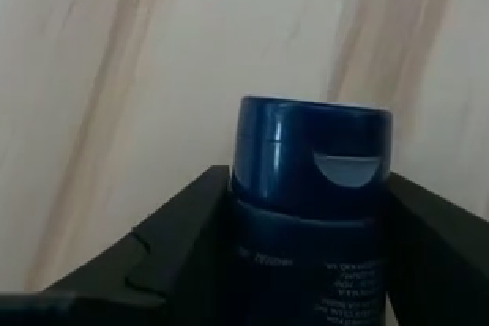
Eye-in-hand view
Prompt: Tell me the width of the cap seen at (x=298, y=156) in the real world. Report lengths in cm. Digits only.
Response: 1.9

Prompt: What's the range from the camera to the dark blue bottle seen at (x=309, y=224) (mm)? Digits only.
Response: 82

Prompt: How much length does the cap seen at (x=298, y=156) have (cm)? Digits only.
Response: 2.7

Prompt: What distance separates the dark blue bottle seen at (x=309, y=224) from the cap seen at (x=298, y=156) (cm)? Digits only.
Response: 1.1

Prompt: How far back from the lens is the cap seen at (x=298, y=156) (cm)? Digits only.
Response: 8.4

